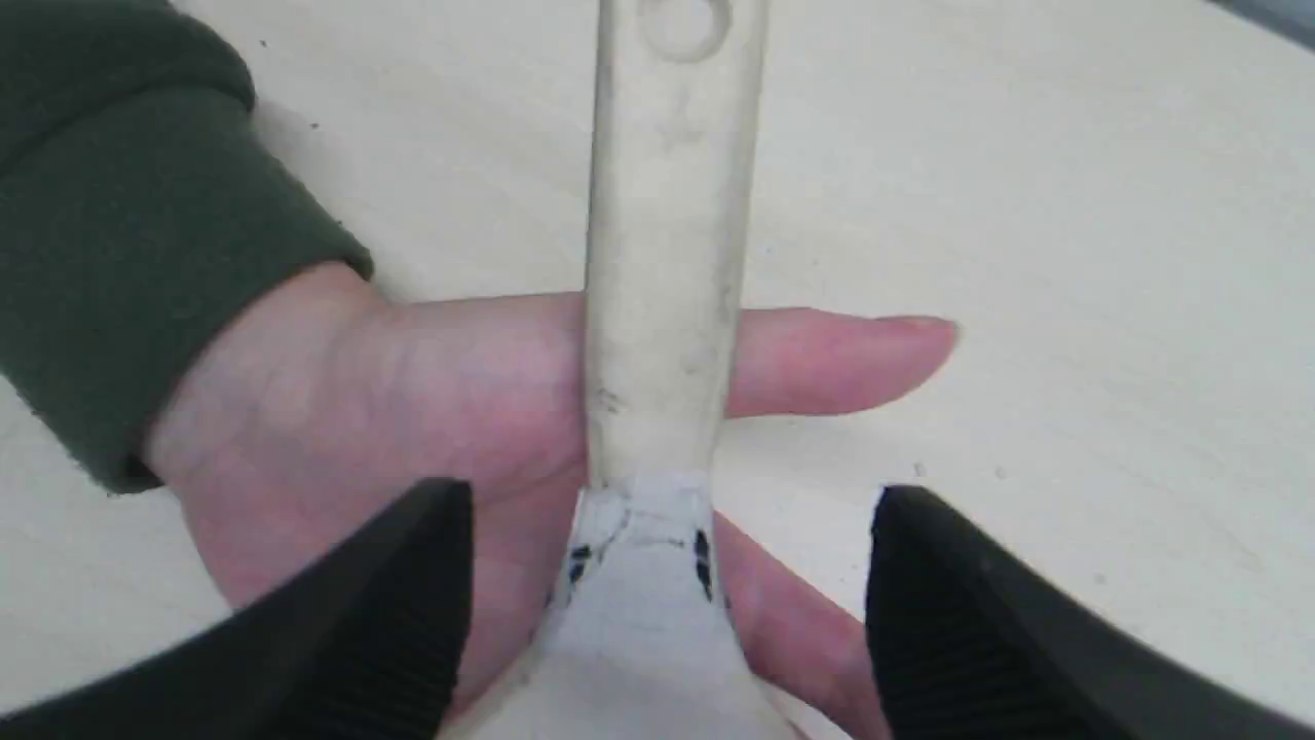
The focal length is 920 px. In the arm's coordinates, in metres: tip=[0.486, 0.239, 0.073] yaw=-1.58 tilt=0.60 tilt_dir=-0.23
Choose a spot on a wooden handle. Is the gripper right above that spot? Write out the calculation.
Wooden handle: at (664, 257)
Spot straight below the gripper: (598, 540)
Gap right in the picture ≈ -0.003 m
Gap up in the picture ≈ 0.037 m
Picture right, in the arm's axes = (cos(yaw), sin(yaw)) = (cos(-1.58), sin(-1.58)) = (-0.009, -1.000)
Picture up, in the arm's axes = (-sin(yaw), cos(yaw)) = (1.000, -0.009)
Move = gap right × picture right + gap up × picture up = -0.003 × (-0.009, -1.000) + 0.037 × (1.000, -0.009) = (0.037, 0.003) m
Goal = tip + move = (0.486, 0.239) + (0.037, 0.003) = (0.523, 0.242) m
Length of the move = √(0.037² + 0.003²) = 0.037 m
Lined up (within 0.02 m)? 0.037 ≥ 0.02, so no
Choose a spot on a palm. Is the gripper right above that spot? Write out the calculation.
Palm: at (411, 390)
Spot straight below the gripper: (598, 540)
Gap right in the picture ≈ -0.038 m
Gap up in the picture ≈ 0.022 m
Picture right, in the arm's axes = (cos(yaw), sin(yaw)) = (cos(-1.58), sin(-1.58)) = (-0.009, -1.000)
Picture up, in the arm's axes = (-sin(yaw), cos(yaw)) = (1.000, -0.009)
Move = gap right × picture right + gap up × picture up = -0.038 × (-0.009, -1.000) + 0.022 × (1.000, -0.009) = (0.022, 0.038) m
Goal = tip + move = (0.486, 0.239) + (0.022, 0.038) = (0.508, 0.277) m
Length of the move = √(0.022² + 0.038²) = 0.044 m
Lined up (within 0.02 m)? 0.044 ≥ 0.02, so no
